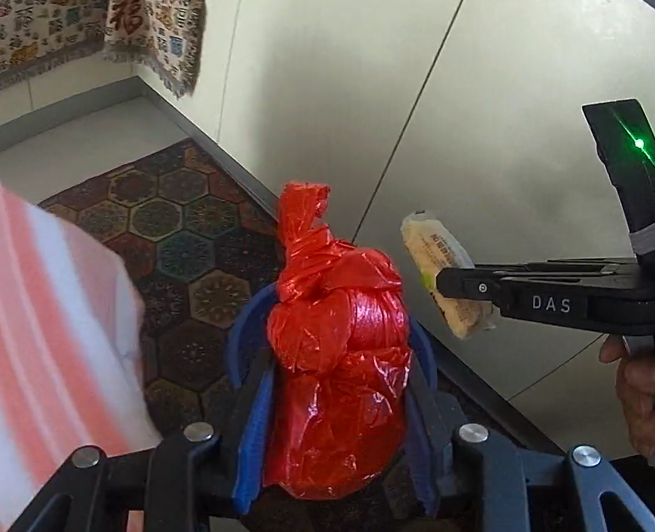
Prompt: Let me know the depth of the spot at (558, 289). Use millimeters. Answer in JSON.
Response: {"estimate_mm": 112}

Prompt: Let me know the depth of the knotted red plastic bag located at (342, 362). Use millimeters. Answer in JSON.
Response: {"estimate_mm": 108}

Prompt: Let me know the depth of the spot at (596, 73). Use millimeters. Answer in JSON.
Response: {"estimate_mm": 290}

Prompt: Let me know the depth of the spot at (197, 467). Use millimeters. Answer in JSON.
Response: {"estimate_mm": 69}

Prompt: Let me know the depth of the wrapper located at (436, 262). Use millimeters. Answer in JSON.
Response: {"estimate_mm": 207}

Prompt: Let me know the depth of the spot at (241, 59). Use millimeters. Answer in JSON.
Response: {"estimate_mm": 649}

